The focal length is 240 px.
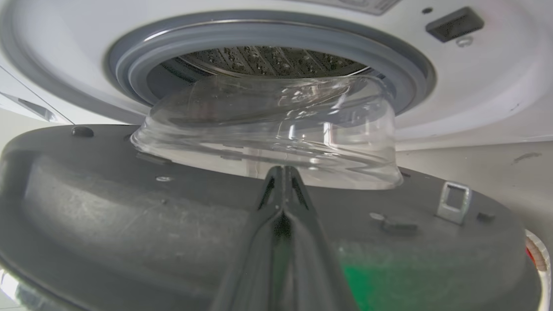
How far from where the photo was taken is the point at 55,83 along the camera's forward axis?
9.88 inches

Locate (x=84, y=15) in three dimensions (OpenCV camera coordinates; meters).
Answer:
(-0.122, -0.089, 0.151)

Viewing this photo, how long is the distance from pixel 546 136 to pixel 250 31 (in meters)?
0.491

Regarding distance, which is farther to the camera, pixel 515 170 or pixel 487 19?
pixel 515 170

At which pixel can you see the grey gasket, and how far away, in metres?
(128, 67), 0.223 metres

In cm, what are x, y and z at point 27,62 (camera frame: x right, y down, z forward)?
(-21.1, -7.9, 20.0)

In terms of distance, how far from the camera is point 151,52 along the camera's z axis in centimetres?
19.5

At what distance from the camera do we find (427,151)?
23.62 inches

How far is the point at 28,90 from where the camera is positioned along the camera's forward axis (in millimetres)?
256

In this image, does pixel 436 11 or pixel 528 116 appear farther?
pixel 528 116

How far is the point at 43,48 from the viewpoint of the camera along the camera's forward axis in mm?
186

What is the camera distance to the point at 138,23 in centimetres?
16.3

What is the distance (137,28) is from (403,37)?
0.605 ft

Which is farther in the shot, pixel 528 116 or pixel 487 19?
pixel 528 116

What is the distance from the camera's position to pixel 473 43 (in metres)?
0.163

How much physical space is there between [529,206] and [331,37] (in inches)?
21.50

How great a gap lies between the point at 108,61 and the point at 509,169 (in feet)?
2.212

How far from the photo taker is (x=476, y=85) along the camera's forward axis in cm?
22.8

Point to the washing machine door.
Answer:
(113, 221)
